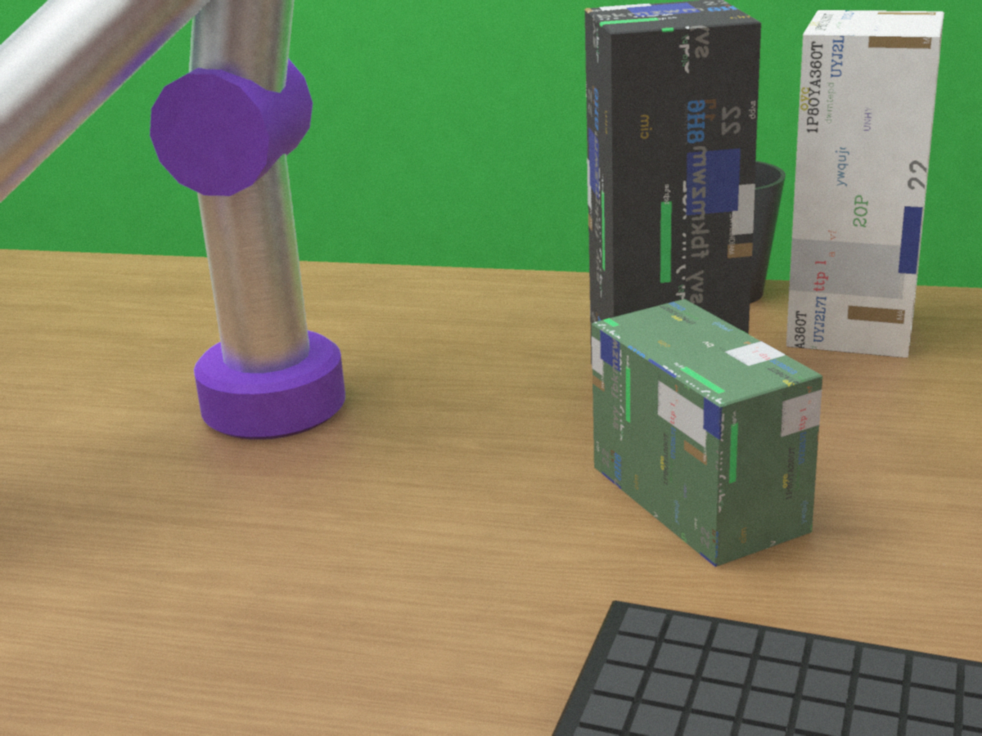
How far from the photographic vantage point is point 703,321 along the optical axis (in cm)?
63.0

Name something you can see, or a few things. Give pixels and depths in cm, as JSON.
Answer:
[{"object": "box", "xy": [671, 156], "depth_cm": 66.1}]

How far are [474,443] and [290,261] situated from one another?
14.3 cm

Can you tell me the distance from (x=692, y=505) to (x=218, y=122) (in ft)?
0.996

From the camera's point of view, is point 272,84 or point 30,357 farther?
point 30,357

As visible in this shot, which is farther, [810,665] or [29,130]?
[29,130]

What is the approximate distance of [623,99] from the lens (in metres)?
0.645

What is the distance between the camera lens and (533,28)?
3.814ft

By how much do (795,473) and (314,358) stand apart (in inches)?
11.31

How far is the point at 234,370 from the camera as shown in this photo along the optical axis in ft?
2.373

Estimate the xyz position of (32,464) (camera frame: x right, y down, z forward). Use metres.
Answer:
(-0.255, 0.054, 0.707)

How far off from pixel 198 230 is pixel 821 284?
30.14 inches

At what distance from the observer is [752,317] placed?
840 mm

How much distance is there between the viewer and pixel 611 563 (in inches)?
23.34

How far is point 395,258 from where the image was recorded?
4.254ft

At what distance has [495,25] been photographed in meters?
1.170

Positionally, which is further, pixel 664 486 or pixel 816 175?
pixel 816 175

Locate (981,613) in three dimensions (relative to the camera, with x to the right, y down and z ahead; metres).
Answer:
(0.210, 0.105, 0.545)
